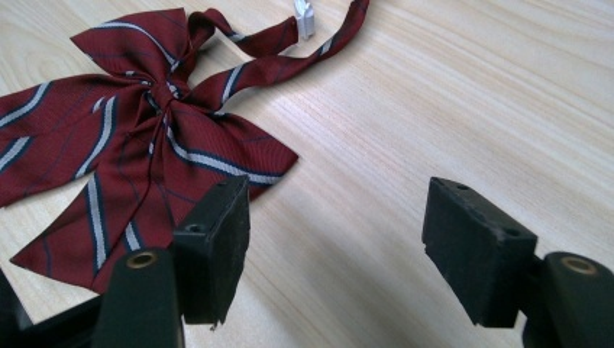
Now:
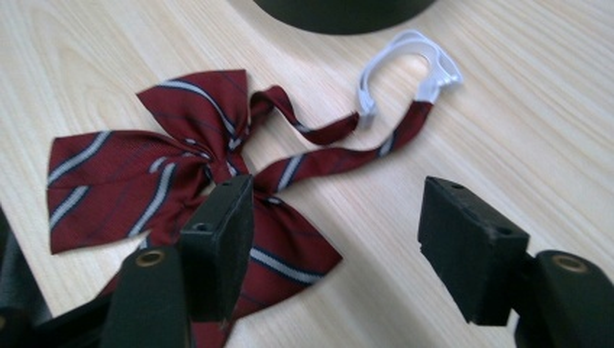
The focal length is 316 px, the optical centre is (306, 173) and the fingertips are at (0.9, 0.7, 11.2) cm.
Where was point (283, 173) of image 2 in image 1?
[225, 86]
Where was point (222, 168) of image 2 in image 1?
[163, 89]
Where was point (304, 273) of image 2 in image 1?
[260, 175]
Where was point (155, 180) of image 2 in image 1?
[99, 118]
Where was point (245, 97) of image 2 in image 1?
[184, 30]
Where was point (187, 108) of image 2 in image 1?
[124, 43]
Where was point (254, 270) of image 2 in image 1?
[206, 176]
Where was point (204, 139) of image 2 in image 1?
[144, 68]
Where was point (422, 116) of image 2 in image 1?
[360, 12]
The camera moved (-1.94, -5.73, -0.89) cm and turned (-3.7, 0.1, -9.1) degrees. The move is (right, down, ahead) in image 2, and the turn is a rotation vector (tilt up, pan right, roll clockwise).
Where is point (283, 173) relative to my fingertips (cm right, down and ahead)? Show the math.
In image 1: (225, 86)
Lens distortion: small
Without the rotation = (225, 86) rotated by (3.7, -0.1, 9.1) degrees = (239, 52)
Shift in y = 52 − 173 = -121 px
Pixels from centre = 52 − 173 = -121 px
Depth = (focal length × move down − pixels from centre × move ahead) ÷ shift = (316 × (-5.73) − (-121) × (-0.89)) ÷ (-121) = (-1810.68 − 107.69) ÷ (-121) = -1918.37 ÷ (-121) = 15.9 cm
Right of the camera = (x − centre x) × depth ÷ focal length = (283 − 306) × 15.9 ÷ 316 = -1.2 cm
Down from the camera = (y − centre y) × depth ÷ focal length = (173 − 173) × 15.9 ÷ 316 = 0.0 cm
From the fingertips = (right, down, depth) − fingertips = (-1.2, 0.0, 15.9) − (0.9, 0.7, 11.2) = (-2.1, -0.7, 4.7) cm
Between the fingers? no
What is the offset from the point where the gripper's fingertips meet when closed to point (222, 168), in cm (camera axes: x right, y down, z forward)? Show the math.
In image 1: (163, 89)
Lens distortion: small
Without the rotation = (163, 89) rotated by (3.7, -0.1, 9.1) degrees = (176, 44)
Shift in y = 44 − 168 = -124 px
Pixels from centre = 44 − 173 = -129 px
Depth = (focal length × move down − pixels from centre × move ahead) ÷ shift = (316 × (-5.73) − (-129) × (-0.89)) ÷ (-124) = (-1810.68 − 114.81) ÷ (-124) = -1925.49 ÷ (-124) = 15.5 cm
Right of the camera = (x − centre x) × depth ÷ focal length = (222 − 306) × 15.5 ÷ 316 = -4.1 cm
Down from the camera = (y − centre y) × depth ÷ focal length = (168 − 173) × 15.5 ÷ 316 = -0.2 cm
From the fingertips = (right, down, depth) − fingertips = (-4.1, -0.2, 15.5) − (0.9, 0.7, 11.2) = (-5.0, -0.9, 4.3) cm
Between the fingers? no
